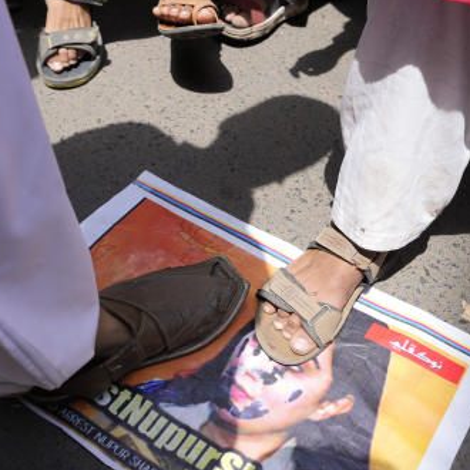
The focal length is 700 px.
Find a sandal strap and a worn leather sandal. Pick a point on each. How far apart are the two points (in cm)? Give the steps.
Sandal strap: at (301, 305), depth ~ 83.0 cm
Worn leather sandal: at (160, 321), depth ~ 78.8 cm
Difference in the image plane ~ 16.3 cm
Depth difference = 83.0 - 78.8 = 4.2 cm
Total distance = sqrt(difference in the image plane**2 + depth difference**2) = sqrt(16.3**2 + 4.2**2) = 16.8 cm
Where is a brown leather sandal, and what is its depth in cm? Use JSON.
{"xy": [309, 304], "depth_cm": 83.2}
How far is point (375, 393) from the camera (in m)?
0.814
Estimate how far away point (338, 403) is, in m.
0.805
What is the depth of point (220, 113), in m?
1.072
